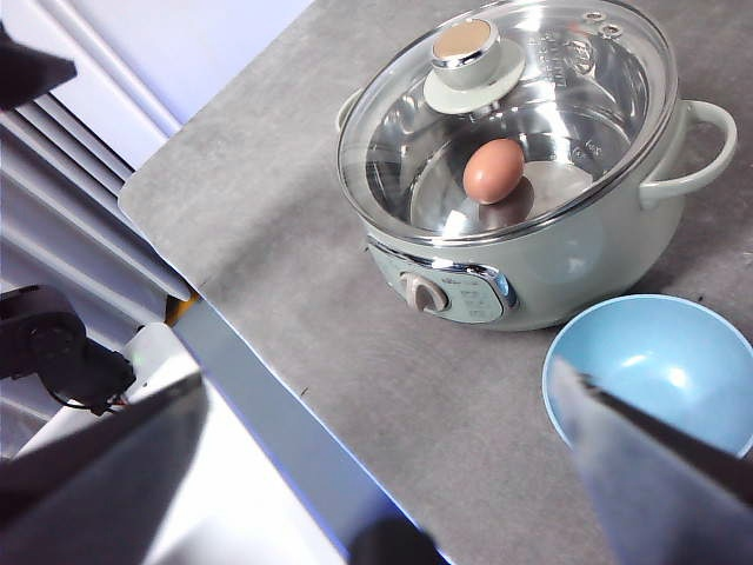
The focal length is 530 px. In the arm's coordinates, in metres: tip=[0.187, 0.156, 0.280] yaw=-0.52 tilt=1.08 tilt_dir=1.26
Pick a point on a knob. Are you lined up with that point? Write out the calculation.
Knob: at (425, 294)
Spot straight below the gripper: below the picture
Offset right in the picture ~ -0.038 m
Offset up in the picture ~ 0.163 m
Picture right, in the arm's axes = (cos(yaw), sin(yaw)) = (cos(-0.52), sin(-0.52)) = (0.868, -0.497)
Picture up, in the arm's axes = (-sin(yaw), cos(yaw)) = (0.497, 0.868)
Move = offset right * picture right + offset up * picture up = -0.038 * (0.868, -0.497) + 0.163 * (0.497, 0.868) = (0.048, 0.160) m
New position = tip + move = (0.187, 0.156) + (0.048, 0.160) = (0.235, 0.316) m
Length of the move = sqrt(0.048**2 + 0.160**2) = 0.167 m
Lined up (within 0.02 m)? 0.167 >= 0.02, so no
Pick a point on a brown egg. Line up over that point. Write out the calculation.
Brown egg: at (492, 173)
Spot straight below the gripper: below the picture
Offset right in the picture ~ 0.023 m
Offset up in the picture ~ 0.262 m
Picture right, in the arm's axes = (cos(yaw), sin(yaw)) = (cos(-0.52), sin(-0.52)) = (0.868, -0.497)
Picture up, in the arm's axes = (-sin(yaw), cos(yaw)) = (0.497, 0.868)
Move = offset right * picture right + offset up * picture up = 0.023 * (0.868, -0.497) + 0.262 * (0.497, 0.868) = (0.150, 0.216) m
New position = tip + move = (0.187, 0.156) + (0.150, 0.216) = (0.337, 0.372) m
Length of the move = sqrt(0.150**2 + 0.216**2) = 0.263 m
Already lined up (within 0.02 m)? 0.263 >= 0.02, so no
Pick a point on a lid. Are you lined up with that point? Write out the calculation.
Lid: at (586, 106)
Spot straight below the gripper: below the picture
Offset right in the picture ~ 0.104 m
Offset up in the picture ~ 0.314 m
Picture right, in the arm's axes = (cos(yaw), sin(yaw)) = (cos(-0.52), sin(-0.52)) = (0.868, -0.497)
Picture up, in the arm's axes = (-sin(yaw), cos(yaw)) = (0.497, 0.868)
Move = offset right * picture right + offset up * picture up = 0.104 * (0.868, -0.497) + 0.314 * (0.497, 0.868) = (0.246, 0.221) m
New position = tip + move = (0.187, 0.156) + (0.246, 0.221) = (0.433, 0.377) m
Length of the move = sqrt(0.246**2 + 0.221**2) = 0.331 m
Lined up (within 0.02 m)? 0.331 >= 0.02, so no
